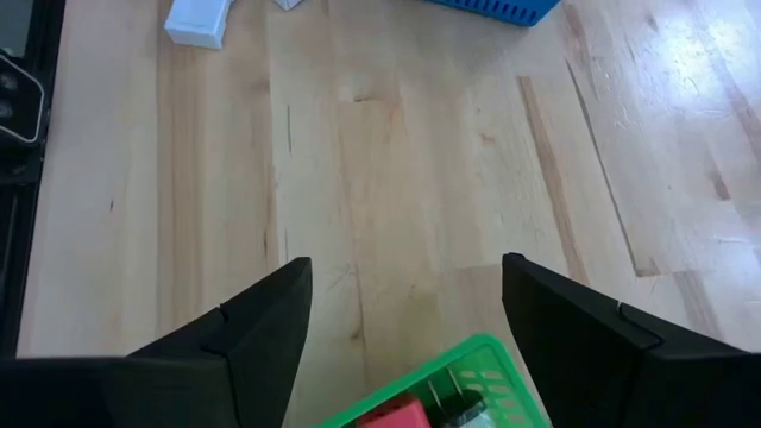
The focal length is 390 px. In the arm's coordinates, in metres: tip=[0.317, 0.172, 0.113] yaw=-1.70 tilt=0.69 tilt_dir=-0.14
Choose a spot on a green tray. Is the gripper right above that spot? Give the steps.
Green tray: pixel (477, 362)
Going straight down, the gripper lands at: (395, 310)
Error right in the image ≈ 0.039 m
Error up in the image ≈ -0.027 m
Image right, in the arm's axes = (cos(yaw), sin(yaw)) = (cos(-1.70), sin(-1.70)) = (-0.129, -0.992)
Image up, in the arm's axes = (-sin(yaw), cos(yaw)) = (0.992, -0.129)
Move = error right · image right + error up · image up = 0.039 · (-0.129, -0.992) + (-0.027) · (0.992, -0.129) = (-0.032, -0.035) m
Goal = tip + move = (0.317, 0.172) + (-0.032, -0.035) = (0.285, 0.137) m
Length of the move = √((-0.032)² + (-0.035)²) = 0.047 m
Lined up (within 0.02 m)? 0.047 ≥ 0.02, so no
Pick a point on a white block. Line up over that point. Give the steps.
White block: pixel (196, 19)
Going straight down, the gripper lands at: (395, 310)
Error right in the image ≈ -0.133 m
Error up in the image ≈ 0.188 m
Image right, in the arm's axes = (cos(yaw), sin(yaw)) = (cos(-1.70), sin(-1.70)) = (-0.129, -0.992)
Image up, in the arm's axes = (-sin(yaw), cos(yaw)) = (0.992, -0.129)
Move = error right · image right + error up · image up = -0.133 · (-0.129, -0.992) + 0.188 · (0.992, -0.129) = (0.204, 0.108) m
Goal = tip + move = (0.317, 0.172) + (0.204, 0.108) = (0.521, 0.280) m
Length of the move = √(0.204² + 0.108²) = 0.231 m
Already lined up (within 0.02 m)? 0.231 ≥ 0.02, so no
